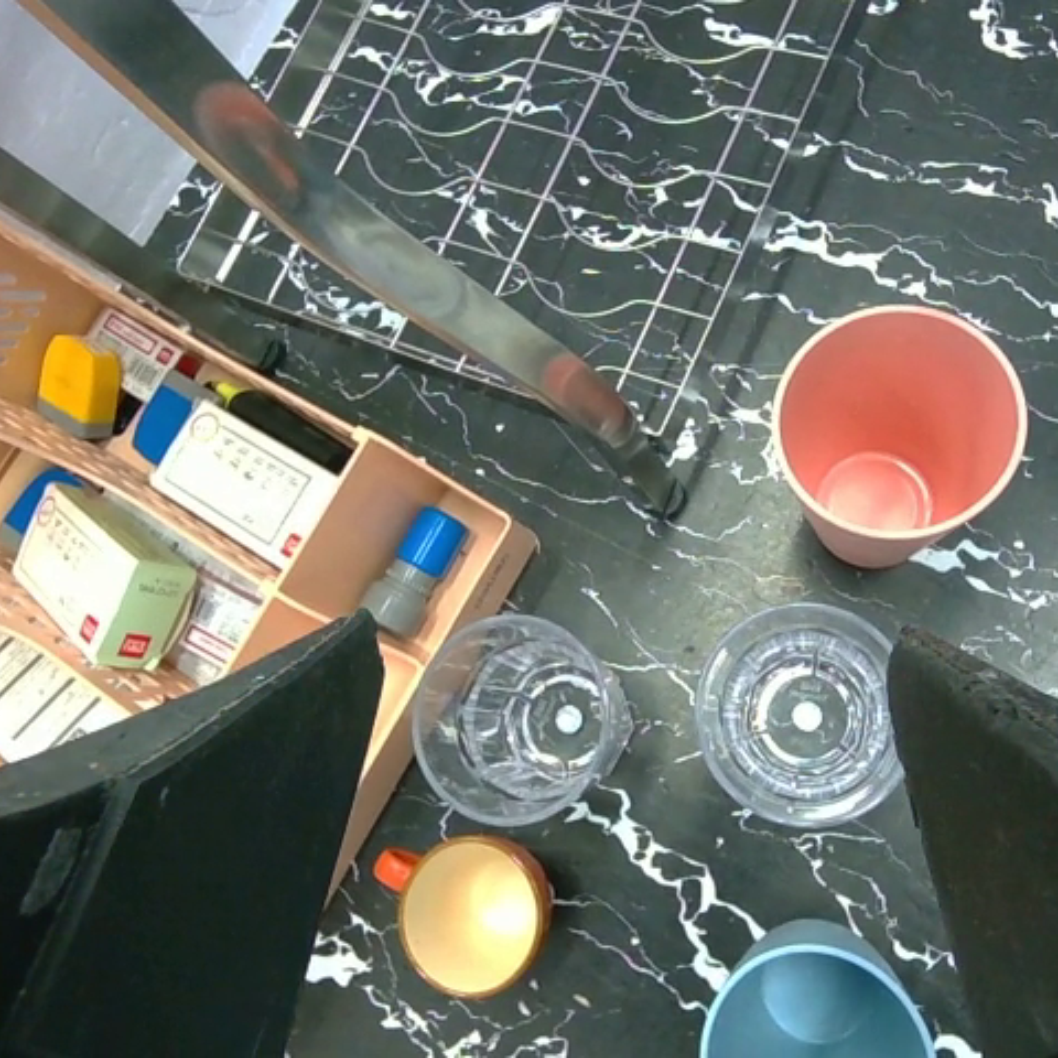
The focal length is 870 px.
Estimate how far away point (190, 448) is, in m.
0.461
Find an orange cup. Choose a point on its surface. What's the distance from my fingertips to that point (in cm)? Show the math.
Where the fingertips would meet: pixel (627, 645), depth ≈ 14.9 cm
Orange cup: pixel (474, 898), depth ≈ 37.1 cm
Forward = object depth - fingertip depth = 37.1 - 14.9 = 22.2 cm
Right of the fingertips ≈ -6.9 cm
Down from the fingertips ≈ 13.8 cm
Distance = √(forward² + right² + down²) = √(22.2² + (-6.9)² + 13.8²) = 27.0 cm
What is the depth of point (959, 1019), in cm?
37.0
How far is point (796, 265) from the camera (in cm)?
46.3
